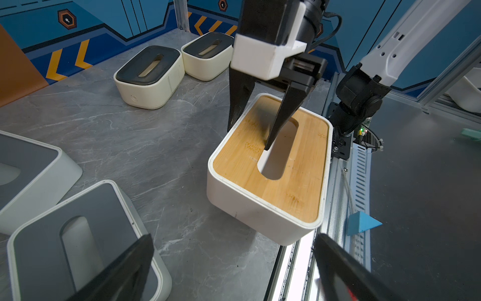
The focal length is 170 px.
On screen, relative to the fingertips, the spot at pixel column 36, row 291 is lower.
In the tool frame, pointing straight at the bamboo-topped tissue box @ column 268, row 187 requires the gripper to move down.
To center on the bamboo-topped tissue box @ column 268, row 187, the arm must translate right.
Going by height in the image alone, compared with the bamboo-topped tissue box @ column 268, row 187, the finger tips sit lower.
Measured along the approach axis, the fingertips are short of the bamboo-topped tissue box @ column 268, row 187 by 2.8in.
